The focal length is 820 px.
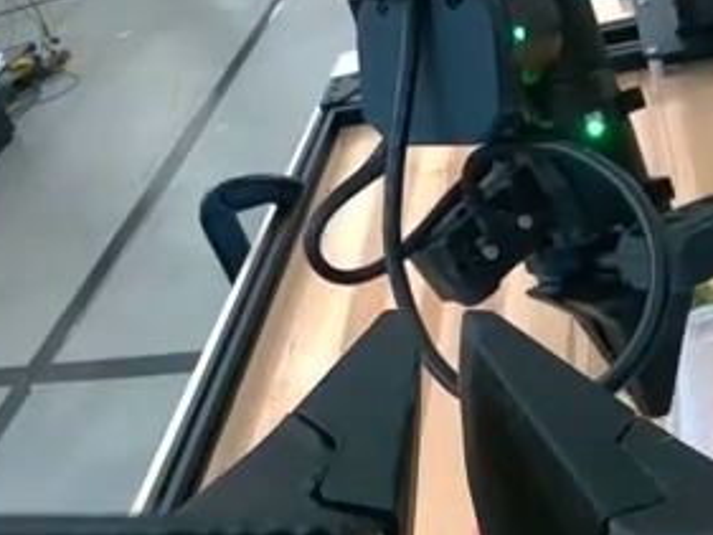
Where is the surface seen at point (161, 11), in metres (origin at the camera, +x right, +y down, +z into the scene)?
(-1.097, -1.441, 4.554)

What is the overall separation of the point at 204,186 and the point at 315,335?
231.3cm

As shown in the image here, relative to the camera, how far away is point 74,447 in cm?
199.6

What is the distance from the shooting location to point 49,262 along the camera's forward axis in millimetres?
2768

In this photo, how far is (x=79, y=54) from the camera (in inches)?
174.89

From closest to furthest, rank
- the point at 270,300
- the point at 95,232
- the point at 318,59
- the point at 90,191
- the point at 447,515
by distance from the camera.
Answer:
1. the point at 447,515
2. the point at 270,300
3. the point at 95,232
4. the point at 90,191
5. the point at 318,59

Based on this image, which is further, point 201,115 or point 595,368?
point 201,115

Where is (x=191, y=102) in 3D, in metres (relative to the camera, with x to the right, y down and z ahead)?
(-0.692, -0.694, 3.433)

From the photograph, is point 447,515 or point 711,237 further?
point 447,515

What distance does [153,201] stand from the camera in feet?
9.41

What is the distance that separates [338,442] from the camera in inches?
2.76

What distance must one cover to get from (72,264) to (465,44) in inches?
102.98

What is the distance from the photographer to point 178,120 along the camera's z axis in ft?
10.93

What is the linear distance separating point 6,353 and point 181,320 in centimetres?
57.1

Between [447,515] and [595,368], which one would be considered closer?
[447,515]

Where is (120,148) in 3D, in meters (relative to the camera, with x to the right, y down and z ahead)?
(-0.951, -0.484, 3.316)

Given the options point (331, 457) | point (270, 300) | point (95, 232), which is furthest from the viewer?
point (95, 232)

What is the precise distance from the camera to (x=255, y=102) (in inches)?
126.93

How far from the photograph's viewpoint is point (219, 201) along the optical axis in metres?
0.72

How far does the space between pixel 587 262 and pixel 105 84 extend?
3950 millimetres

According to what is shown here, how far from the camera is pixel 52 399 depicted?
2.18 meters

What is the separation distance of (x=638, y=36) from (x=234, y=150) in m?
2.32

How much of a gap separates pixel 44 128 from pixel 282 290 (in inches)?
136.83
